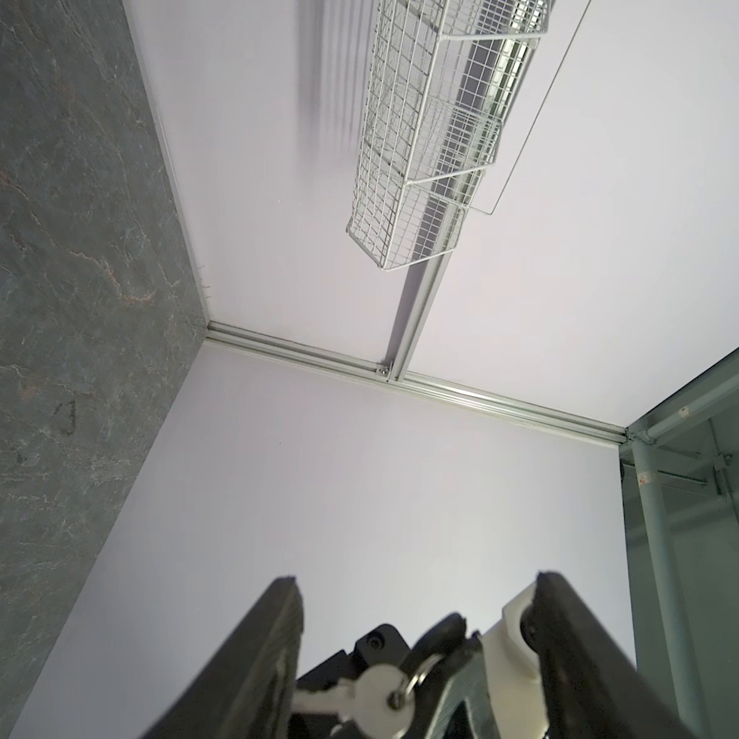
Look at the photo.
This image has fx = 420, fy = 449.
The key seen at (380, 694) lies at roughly 10 cm from the camera.
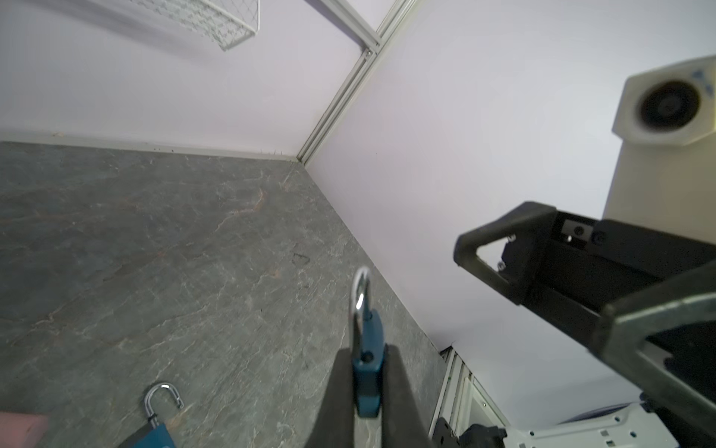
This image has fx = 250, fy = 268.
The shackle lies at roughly 9 cm from the camera.
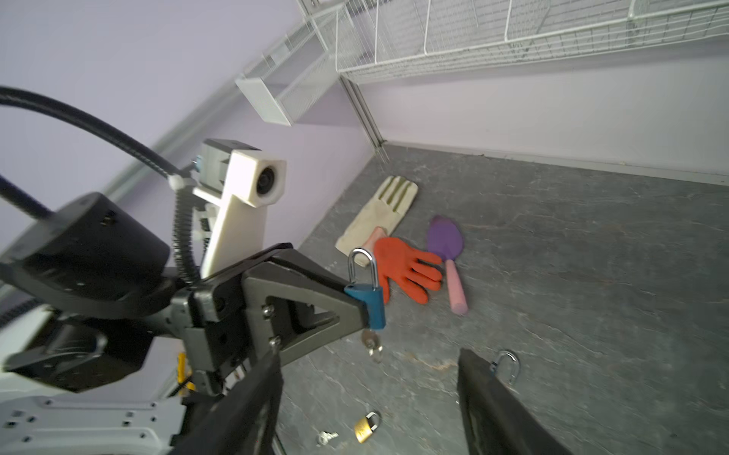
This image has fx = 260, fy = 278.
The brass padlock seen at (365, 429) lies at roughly 40 cm from the camera.
